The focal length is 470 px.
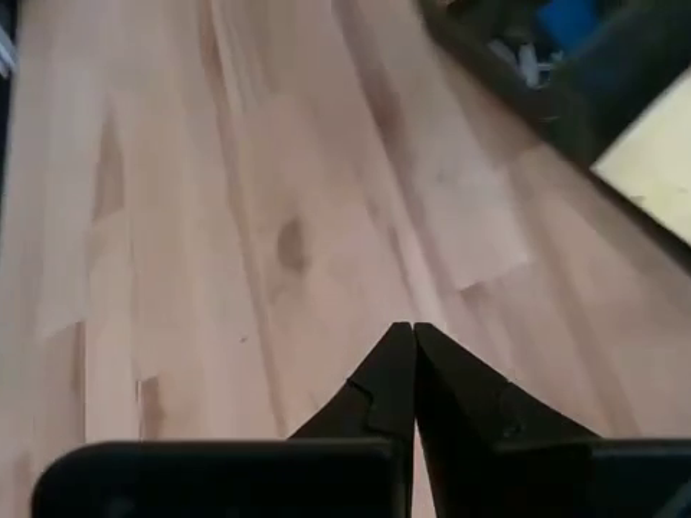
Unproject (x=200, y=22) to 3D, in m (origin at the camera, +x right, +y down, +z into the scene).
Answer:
(-0.108, -0.178, 0.355)

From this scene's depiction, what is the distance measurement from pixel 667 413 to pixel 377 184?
157mm

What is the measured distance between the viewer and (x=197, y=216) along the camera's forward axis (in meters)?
0.291

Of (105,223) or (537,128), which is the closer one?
(537,128)

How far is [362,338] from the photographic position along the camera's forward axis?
0.217 metres

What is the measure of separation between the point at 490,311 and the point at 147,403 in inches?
7.56

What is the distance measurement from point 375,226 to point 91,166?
0.807 ft

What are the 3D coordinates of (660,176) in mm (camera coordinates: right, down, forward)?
(125, -33, 177)

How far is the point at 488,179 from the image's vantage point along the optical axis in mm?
213

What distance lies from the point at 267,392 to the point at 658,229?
0.186 metres

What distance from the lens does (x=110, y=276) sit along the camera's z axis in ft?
1.017

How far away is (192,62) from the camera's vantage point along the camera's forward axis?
344 mm

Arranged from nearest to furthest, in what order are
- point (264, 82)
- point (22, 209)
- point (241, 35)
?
1. point (264, 82)
2. point (241, 35)
3. point (22, 209)

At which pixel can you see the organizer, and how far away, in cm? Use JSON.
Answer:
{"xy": [560, 108], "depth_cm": 16.8}

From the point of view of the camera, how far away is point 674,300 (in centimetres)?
16.4

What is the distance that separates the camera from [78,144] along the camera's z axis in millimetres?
376

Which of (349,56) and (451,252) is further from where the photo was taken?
(349,56)

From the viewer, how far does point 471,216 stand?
21.1 cm
